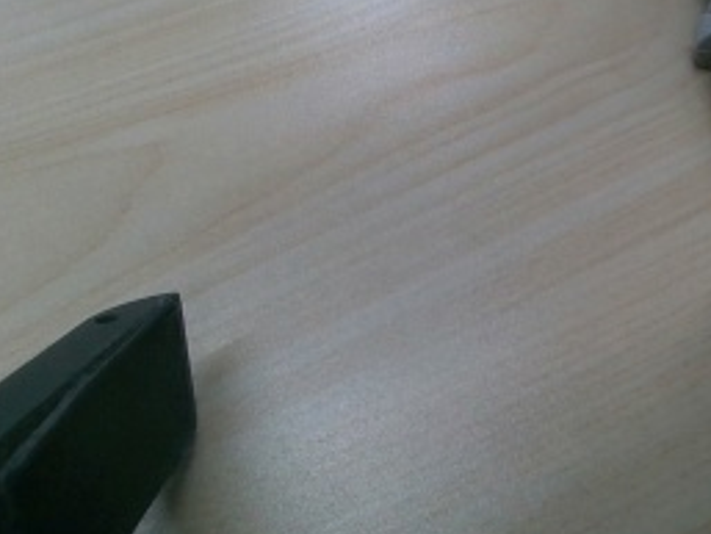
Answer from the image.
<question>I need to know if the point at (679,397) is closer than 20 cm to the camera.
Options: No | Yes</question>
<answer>Yes</answer>
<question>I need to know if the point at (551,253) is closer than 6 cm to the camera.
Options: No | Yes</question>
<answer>No</answer>
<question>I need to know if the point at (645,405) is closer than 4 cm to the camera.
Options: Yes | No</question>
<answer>No</answer>
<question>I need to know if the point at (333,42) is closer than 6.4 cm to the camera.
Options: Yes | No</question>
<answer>No</answer>
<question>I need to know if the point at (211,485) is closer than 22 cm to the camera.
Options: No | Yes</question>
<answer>Yes</answer>
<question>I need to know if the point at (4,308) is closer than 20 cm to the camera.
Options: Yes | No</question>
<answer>Yes</answer>
